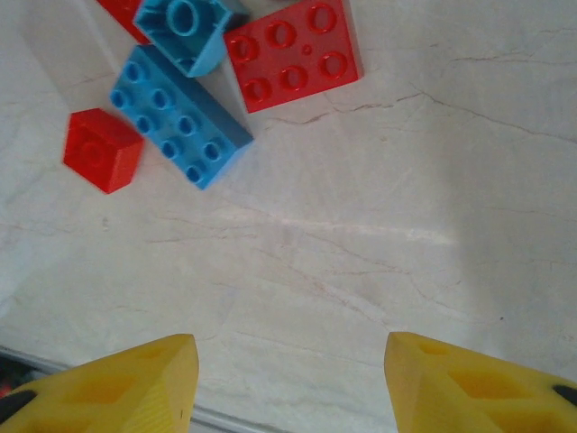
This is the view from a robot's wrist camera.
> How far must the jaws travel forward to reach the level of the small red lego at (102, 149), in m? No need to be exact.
Roughly 0.11 m ahead of the tips.
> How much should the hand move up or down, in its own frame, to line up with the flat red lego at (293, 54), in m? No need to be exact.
Go 0.07 m up.
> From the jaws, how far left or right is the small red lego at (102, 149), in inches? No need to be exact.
Best guess: 4 in left.
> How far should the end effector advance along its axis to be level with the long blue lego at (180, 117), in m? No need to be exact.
0.09 m in the pointing direction.
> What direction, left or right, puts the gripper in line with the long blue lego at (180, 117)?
My answer: left.
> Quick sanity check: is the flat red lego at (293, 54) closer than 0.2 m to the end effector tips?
yes
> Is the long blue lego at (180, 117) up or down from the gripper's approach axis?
Move up.
